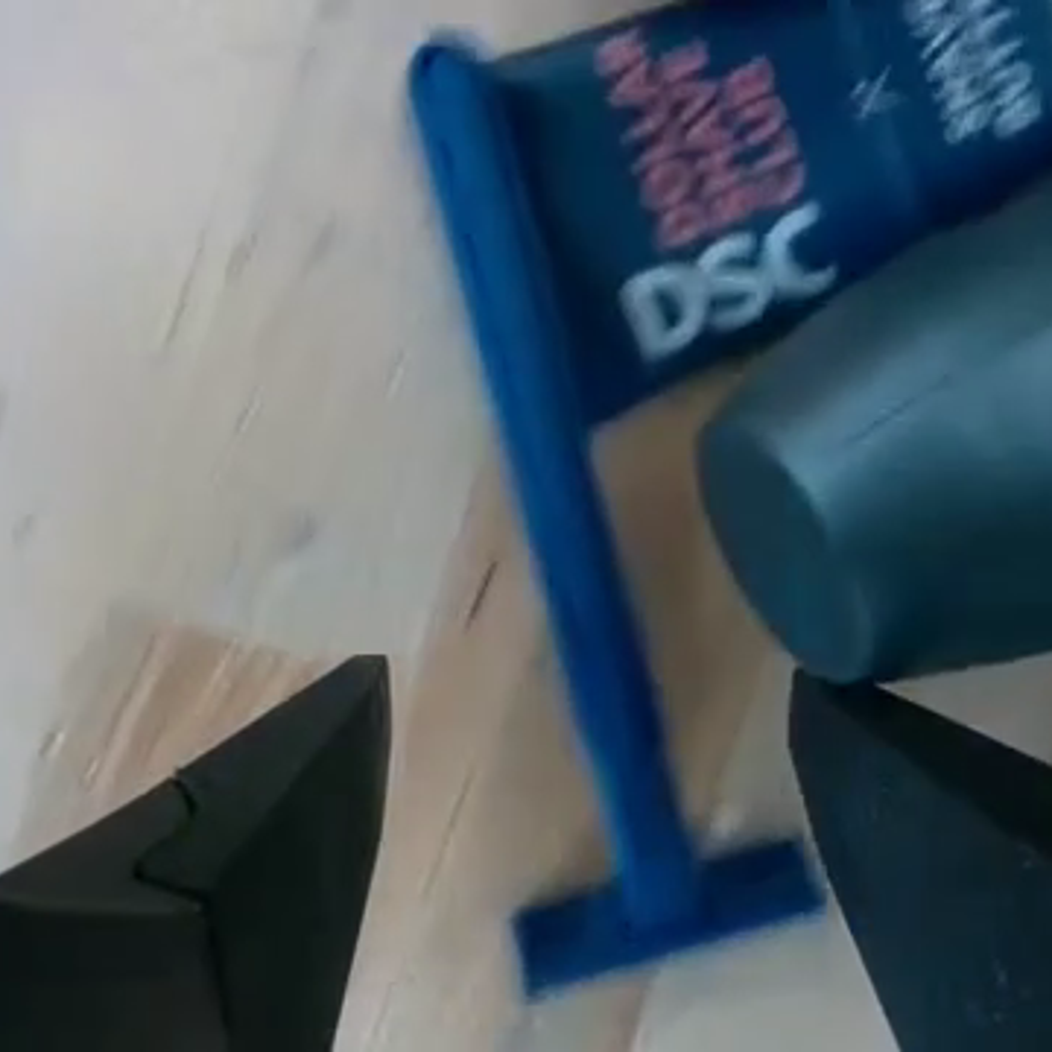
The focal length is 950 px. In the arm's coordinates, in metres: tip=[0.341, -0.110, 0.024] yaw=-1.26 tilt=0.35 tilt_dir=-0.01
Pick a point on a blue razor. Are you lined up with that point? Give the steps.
Blue razor: at (559, 556)
Going straight down, the gripper lands at: (592, 696)
Offset right in the picture: about -0.004 m
Offset up in the picture: about 0.016 m
Picture right, in the arm's axes = (cos(yaw), sin(yaw)) = (cos(-1.26), sin(-1.26)) = (0.306, -0.952)
Picture up, in the arm's axes = (-sin(yaw), cos(yaw)) = (0.952, 0.306)
Move = offset right * picture right + offset up * picture up = -0.004 * (0.306, -0.952) + 0.016 * (0.952, 0.306) = (0.014, 0.009) m
New position = tip + move = (0.341, -0.110) + (0.014, 0.009) = (0.355, -0.101) m
Length of the move = sqrt(0.014^2 + 0.009^2) = 0.017 m
Lined up (within 0.02 m)? 0.017 < 0.02, so yes
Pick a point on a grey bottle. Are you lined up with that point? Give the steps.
Grey bottle: at (1030, 439)
Going straight down, the gripper lands at: (592, 696)
Offset right in the picture: about 0.035 m
Offset up in the picture: about 0.028 m
Picture right, in the arm's axes = (cos(yaw), sin(yaw)) = (cos(-1.26), sin(-1.26)) = (0.306, -0.952)
Picture up, in the arm's axes = (-sin(yaw), cos(yaw)) = (0.952, 0.306)
Move = offset right * picture right + offset up * picture up = 0.035 * (0.306, -0.952) + 0.028 * (0.952, 0.306) = (0.037, -0.025) m
New position = tip + move = (0.341, -0.110) + (0.037, -0.025) = (0.378, -0.135) m
Length of the move = sqrt(0.037^2 + (-0.025)^2) = 0.045 m
Lined up (within 0.02 m)? 0.045 >= 0.02, so no
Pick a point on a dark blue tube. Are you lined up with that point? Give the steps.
Dark blue tube: at (878, 132)
Going straight down, the gripper lands at: (592, 696)
Offset right in the picture: about 0.029 m
Offset up in the picture: about 0.062 m
Picture right, in the arm's axes = (cos(yaw), sin(yaw)) = (cos(-1.26), sin(-1.26)) = (0.306, -0.952)
Picture up, in the arm's axes = (-sin(yaw), cos(yaw)) = (0.952, 0.306)
Move = offset right * picture right + offset up * picture up = 0.029 * (0.306, -0.952) + 0.062 * (0.952, 0.306) = (0.068, -0.009) m
New position = tip + move = (0.341, -0.110) + (0.068, -0.009) = (0.409, -0.119) m
Length of the move = sqrt(0.068^2 + (-0.009)^2) = 0.069 m
Lined up (within 0.02 m)? 0.069 >= 0.02, so no
